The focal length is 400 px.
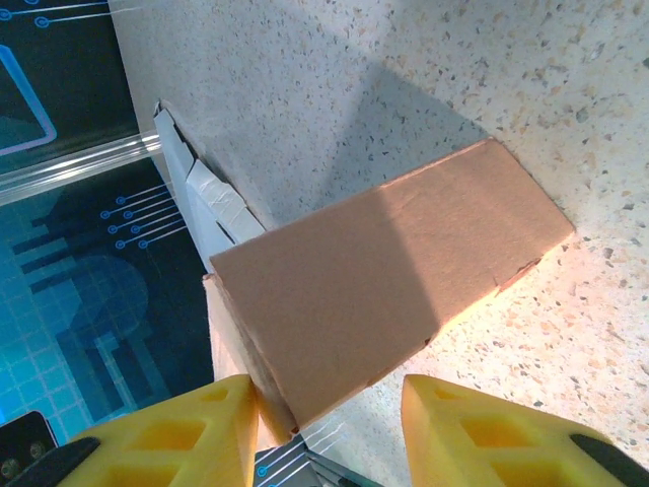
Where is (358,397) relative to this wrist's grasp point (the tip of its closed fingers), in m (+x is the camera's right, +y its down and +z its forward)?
(0.028, 0.100, 0.264)

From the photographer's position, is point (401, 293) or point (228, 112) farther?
point (228, 112)

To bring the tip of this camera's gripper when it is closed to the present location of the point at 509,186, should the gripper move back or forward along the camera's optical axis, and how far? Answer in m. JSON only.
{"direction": "forward", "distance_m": 0.026}

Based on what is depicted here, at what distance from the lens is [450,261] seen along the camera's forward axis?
0.336 ft

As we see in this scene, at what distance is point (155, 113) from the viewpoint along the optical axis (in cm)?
55.7

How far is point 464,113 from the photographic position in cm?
13.6

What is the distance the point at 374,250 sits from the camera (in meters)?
0.098

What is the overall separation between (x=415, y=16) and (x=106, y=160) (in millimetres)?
863

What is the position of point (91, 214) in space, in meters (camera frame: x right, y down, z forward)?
(-0.481, -0.068, 0.809)

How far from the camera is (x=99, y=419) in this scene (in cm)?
69.4

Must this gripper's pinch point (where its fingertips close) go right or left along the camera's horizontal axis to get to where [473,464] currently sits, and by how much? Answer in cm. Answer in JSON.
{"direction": "right", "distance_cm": 2.0}

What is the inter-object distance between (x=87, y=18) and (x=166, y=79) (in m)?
0.260

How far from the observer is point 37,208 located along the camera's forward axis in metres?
0.783

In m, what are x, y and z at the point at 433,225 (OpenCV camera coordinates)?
(0.029, -0.006, 0.106)

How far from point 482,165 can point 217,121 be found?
11.69 inches

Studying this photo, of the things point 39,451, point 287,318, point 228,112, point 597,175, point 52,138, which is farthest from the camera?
point 52,138

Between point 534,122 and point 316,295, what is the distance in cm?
8.4

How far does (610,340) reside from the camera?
0.409ft

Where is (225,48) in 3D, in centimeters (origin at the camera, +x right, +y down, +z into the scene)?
(-7.1, -14.1, 27.8)

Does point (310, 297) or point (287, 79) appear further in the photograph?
point (287, 79)

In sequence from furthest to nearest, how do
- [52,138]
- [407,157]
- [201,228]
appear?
[52,138], [201,228], [407,157]

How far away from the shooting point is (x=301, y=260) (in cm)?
9.3

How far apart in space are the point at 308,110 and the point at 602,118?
0.150m

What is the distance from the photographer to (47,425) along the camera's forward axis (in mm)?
226

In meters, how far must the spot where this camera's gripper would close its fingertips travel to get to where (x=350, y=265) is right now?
0.031
